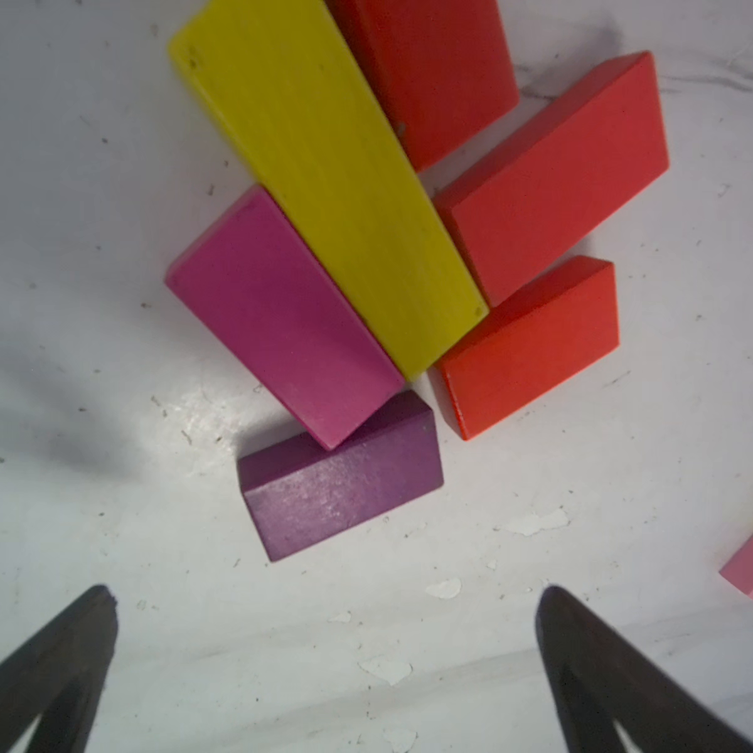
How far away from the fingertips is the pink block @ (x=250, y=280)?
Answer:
0.071 meters
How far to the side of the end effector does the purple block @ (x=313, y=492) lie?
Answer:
left 0.005 meters
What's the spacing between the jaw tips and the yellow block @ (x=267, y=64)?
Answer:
0.107 meters
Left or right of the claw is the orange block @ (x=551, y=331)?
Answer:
right
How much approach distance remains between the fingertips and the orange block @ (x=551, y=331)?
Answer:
0.053 meters
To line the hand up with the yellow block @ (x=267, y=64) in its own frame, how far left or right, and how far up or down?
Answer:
left 0.012 meters, then up 0.100 meters
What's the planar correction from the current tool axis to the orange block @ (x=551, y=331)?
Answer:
right 0.065 meters, then up 0.042 meters
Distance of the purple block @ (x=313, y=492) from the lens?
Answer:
0.121 meters
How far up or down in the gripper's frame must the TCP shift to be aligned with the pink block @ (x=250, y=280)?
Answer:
up 0.063 meters
